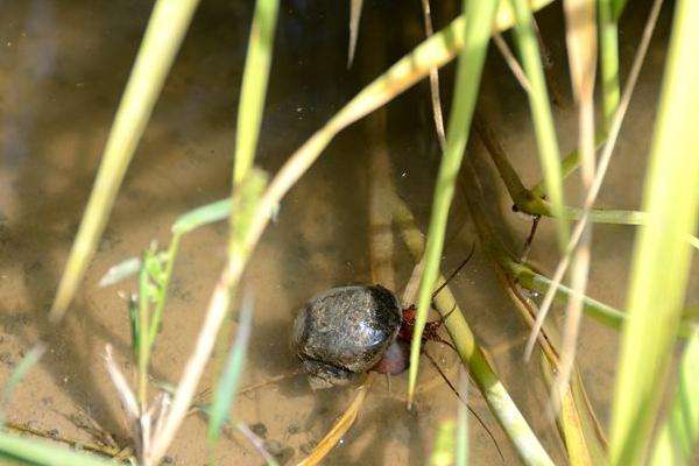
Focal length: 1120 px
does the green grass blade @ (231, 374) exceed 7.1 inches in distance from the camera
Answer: Yes
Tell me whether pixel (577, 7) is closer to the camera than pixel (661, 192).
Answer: No
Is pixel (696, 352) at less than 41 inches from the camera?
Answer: Yes
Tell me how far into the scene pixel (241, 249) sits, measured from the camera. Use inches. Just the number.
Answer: 15.6
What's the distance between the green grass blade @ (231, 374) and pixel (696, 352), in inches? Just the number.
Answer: 7.0
